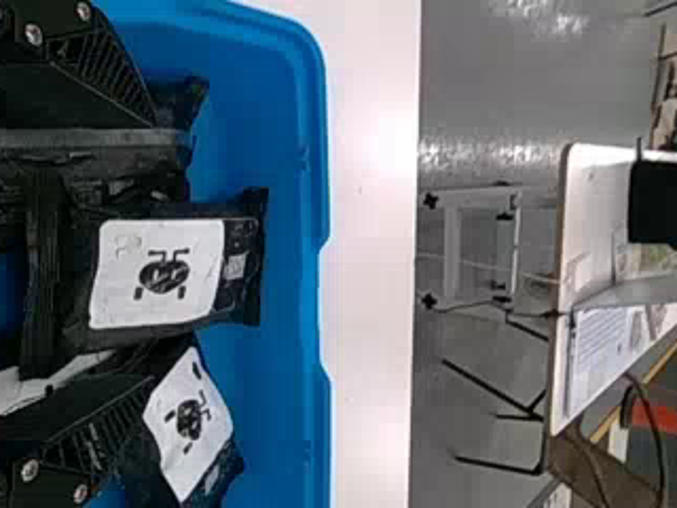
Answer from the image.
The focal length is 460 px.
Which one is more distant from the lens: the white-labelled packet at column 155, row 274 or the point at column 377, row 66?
Farther: the point at column 377, row 66
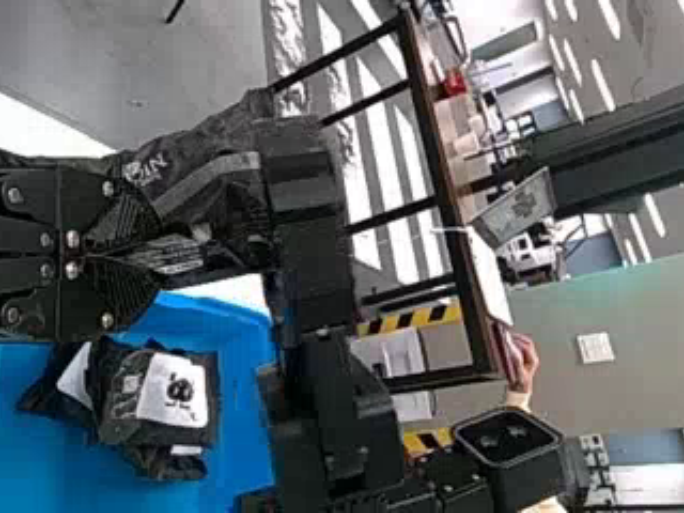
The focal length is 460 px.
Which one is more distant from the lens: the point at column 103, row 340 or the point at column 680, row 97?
Farther: the point at column 680, row 97
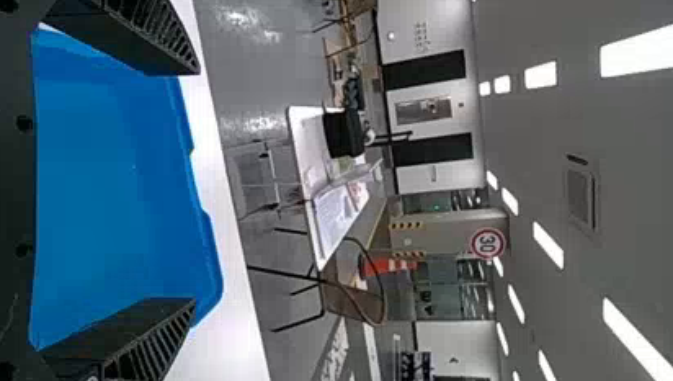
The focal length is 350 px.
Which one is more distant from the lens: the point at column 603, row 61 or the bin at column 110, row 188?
Farther: the point at column 603, row 61
